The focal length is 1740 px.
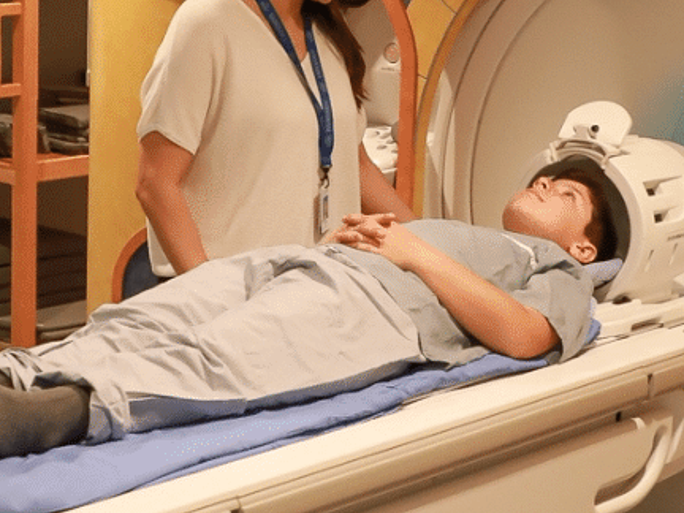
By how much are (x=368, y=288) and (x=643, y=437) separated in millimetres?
529

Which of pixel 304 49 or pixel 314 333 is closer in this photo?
pixel 314 333

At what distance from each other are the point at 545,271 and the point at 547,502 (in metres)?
0.46

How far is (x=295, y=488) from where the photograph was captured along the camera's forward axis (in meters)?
2.14

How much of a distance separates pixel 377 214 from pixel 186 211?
1.12ft

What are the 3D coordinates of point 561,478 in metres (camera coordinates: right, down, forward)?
(0.33, 0.33, 2.60)

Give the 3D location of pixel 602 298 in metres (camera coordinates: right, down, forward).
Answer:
(0.46, 0.07, 3.10)

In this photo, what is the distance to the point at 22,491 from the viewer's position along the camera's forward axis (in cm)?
201

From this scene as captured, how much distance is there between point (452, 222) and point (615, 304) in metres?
0.36

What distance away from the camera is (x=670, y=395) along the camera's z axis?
2.87 metres

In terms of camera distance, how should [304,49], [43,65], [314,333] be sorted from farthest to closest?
1. [43,65]
2. [304,49]
3. [314,333]

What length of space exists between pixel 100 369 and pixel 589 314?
2.90ft

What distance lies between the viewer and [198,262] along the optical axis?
292 cm

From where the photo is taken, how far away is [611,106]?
3147mm

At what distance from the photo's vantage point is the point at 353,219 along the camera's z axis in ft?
9.07

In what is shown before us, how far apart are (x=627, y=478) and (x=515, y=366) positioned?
358 millimetres

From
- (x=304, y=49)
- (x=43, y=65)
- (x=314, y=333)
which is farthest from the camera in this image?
(x=43, y=65)

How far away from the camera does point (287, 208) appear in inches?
120

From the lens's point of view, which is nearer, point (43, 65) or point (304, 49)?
point (304, 49)

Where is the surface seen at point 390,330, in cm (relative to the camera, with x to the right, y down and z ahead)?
(7, 11, 258)

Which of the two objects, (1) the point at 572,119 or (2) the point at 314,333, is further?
(1) the point at 572,119

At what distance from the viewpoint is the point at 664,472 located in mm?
2905

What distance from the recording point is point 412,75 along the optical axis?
349cm
